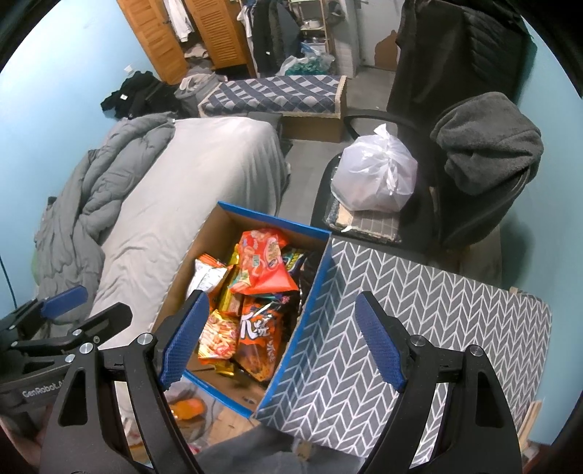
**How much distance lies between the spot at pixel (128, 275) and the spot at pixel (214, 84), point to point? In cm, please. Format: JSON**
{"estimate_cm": 171.9}

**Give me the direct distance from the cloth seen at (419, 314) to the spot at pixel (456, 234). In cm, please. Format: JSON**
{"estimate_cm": 19.6}

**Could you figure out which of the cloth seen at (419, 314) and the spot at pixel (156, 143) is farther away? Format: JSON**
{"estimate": "spot at pixel (156, 143)"}

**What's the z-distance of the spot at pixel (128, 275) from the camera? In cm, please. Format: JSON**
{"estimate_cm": 82.8}

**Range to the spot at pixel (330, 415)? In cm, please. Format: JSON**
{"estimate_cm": 29.0}

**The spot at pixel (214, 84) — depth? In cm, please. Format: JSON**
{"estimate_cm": 161.5}

